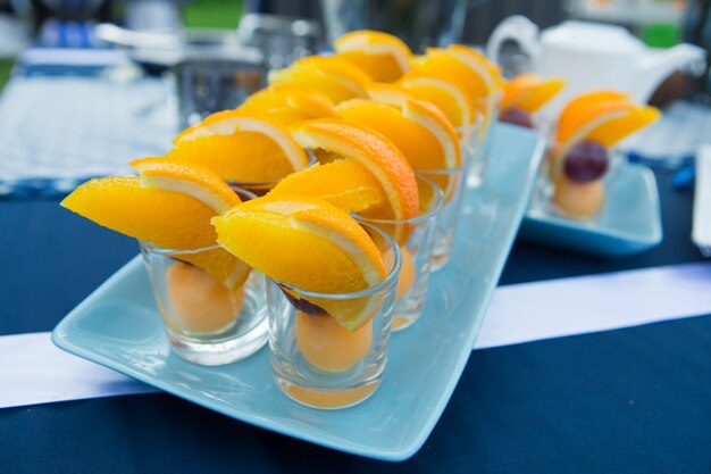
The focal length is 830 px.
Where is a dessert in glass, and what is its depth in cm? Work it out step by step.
Pixel: (318, 294)
Edge pixels: (279, 194), (359, 401)
Span in pixels = √((359 - 279)² + (401 - 194)²) = 222 px
True span ≈ 8.1 cm
Depth = focal length × true span / span in pixels = 830 × 8.1 / 222 = 30.3 cm
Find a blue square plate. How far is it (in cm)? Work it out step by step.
Pixel: (410, 350)
Edge pixels: (56, 343), (492, 289)
Span in pixels = √((492 - 56)² + (343 - 289)²) = 439 px
True span ≈ 18.5 cm
Depth = focal length × true span / span in pixels = 830 × 18.5 / 439 = 35.0 cm
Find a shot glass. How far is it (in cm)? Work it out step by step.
Pixel: (328, 342)
Edge pixels: (290, 397), (394, 242)
Span in pixels = √((394 - 290)² + (397 - 242)²) = 187 px
True span ≈ 7.3 cm
Depth = focal length × true span / span in pixels = 830 × 7.3 / 187 = 32.4 cm
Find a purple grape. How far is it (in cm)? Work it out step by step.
Pixel: (586, 161)
Edge pixels: (566, 173), (607, 150)
Span in pixels = √((607 - 566)² + (173 - 150)²) = 47 px
True span ≈ 2.7 cm
Depth = focal length × true span / span in pixels = 830 × 2.7 / 47 = 47.7 cm
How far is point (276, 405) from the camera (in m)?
0.327
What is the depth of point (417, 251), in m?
0.377
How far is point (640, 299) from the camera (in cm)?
44.0
